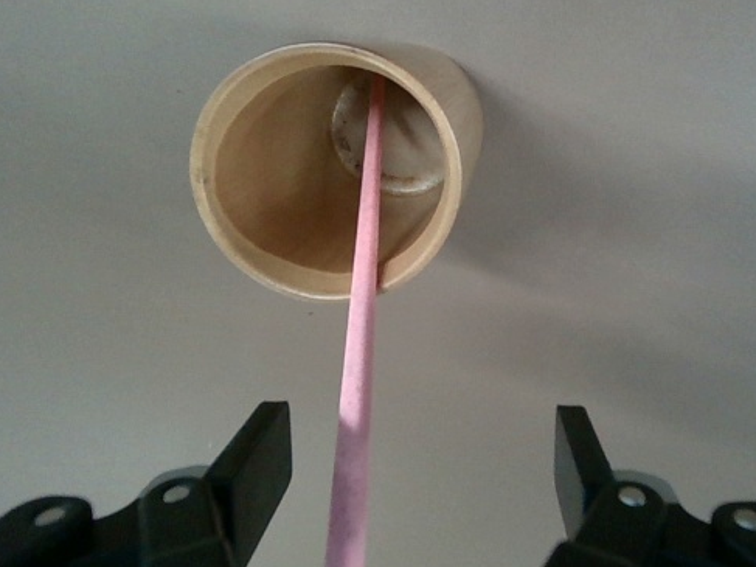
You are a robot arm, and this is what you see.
Operator: Report the distance the tan cup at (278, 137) lies ahead of the fingertips along the gripper's heading.
[a] 15 centimetres
[b] 7 centimetres
[c] 10 centimetres
[d] 5 centimetres
Robot: b
Operator: is the tan cup left of the jaws
[a] Yes
[b] No
Robot: a
Operator: up or down in the picture so the gripper points at the tan cup
[a] down
[b] up
Robot: b
